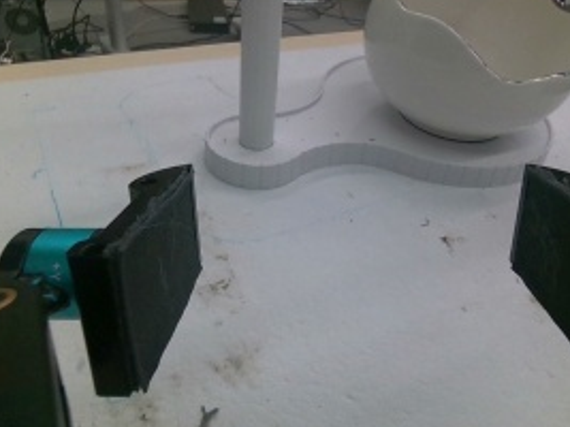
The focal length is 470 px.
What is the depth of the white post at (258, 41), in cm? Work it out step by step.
Actual size ≈ 1.8 cm
Endpoints: (241, 41), (277, 43)
Apparent size = √((277 − 241)² + (43 − 41)²) = 36 px
Depth = focal length × actual size / apparent size = 470 × 1.8 / 36 = 23.5 cm
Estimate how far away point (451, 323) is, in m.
0.203
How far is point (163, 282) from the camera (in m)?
0.084
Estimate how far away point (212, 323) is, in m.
0.189
